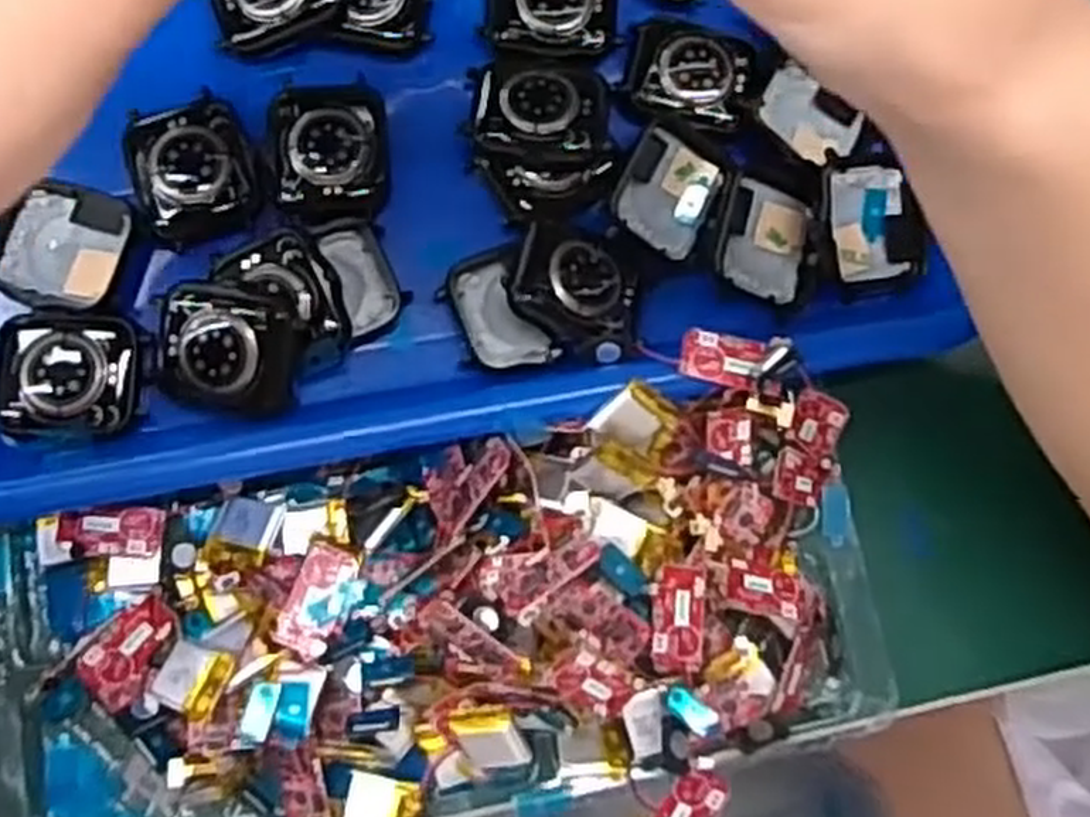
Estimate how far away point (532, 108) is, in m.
0.337
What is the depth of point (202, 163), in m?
0.328
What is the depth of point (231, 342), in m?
0.308
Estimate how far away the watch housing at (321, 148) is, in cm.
33.7
